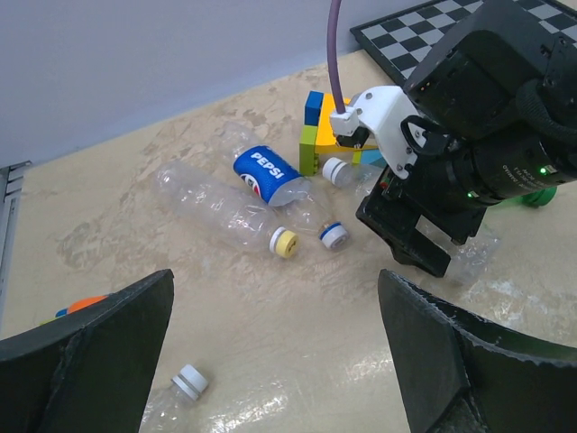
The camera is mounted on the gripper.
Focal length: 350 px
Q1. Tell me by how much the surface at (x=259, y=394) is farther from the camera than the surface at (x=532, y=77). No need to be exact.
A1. ~16 cm

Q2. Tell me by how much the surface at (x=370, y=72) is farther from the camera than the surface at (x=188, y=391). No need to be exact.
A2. ~25 cm

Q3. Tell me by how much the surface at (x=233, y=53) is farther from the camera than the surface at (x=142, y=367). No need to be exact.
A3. ~47 cm

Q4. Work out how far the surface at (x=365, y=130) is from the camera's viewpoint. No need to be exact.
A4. ~29 cm

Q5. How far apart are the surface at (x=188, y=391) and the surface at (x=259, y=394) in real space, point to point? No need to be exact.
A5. ~7 cm

